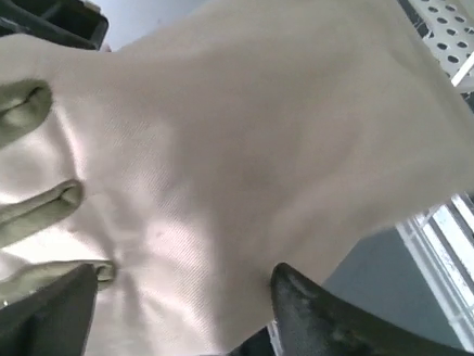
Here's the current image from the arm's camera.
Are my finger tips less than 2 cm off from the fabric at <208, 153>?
no
